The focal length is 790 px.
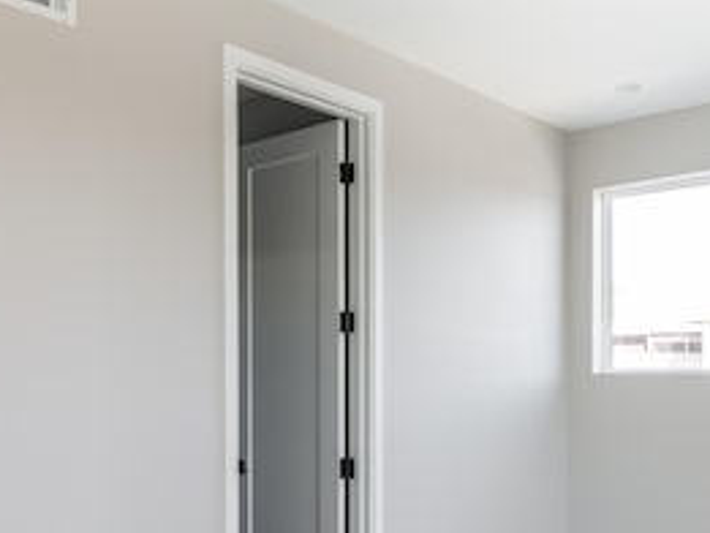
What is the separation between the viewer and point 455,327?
3842mm

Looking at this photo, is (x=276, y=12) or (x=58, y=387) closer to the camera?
(x=58, y=387)

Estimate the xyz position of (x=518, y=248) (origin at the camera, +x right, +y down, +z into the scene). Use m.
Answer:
(0.90, -0.08, 4.30)

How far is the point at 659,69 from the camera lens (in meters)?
3.77

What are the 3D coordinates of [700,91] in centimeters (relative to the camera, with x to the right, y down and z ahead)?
(175, -86, 405)

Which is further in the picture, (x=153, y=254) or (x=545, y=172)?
(x=545, y=172)

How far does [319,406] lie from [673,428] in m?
1.99

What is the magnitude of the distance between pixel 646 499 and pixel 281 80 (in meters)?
2.92

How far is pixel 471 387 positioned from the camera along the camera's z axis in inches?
153

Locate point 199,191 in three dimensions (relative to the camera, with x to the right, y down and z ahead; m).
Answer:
(-0.52, -0.24, 2.81)

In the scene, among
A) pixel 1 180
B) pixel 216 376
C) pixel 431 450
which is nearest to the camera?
pixel 1 180

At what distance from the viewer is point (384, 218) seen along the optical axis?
3531 mm

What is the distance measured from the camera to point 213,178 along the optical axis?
2849 mm

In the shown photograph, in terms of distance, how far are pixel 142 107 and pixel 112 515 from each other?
1304 millimetres

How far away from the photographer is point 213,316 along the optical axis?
2.79 m

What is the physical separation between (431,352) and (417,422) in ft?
1.14

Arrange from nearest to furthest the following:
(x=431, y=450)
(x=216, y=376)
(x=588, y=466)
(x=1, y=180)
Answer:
(x=1, y=180) → (x=216, y=376) → (x=431, y=450) → (x=588, y=466)

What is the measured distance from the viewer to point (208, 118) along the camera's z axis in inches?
113

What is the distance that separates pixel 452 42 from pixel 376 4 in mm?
489

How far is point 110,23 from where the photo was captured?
263cm

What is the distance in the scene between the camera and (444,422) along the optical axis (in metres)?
3.70

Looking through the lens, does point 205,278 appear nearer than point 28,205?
No

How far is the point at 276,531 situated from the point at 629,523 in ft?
6.58
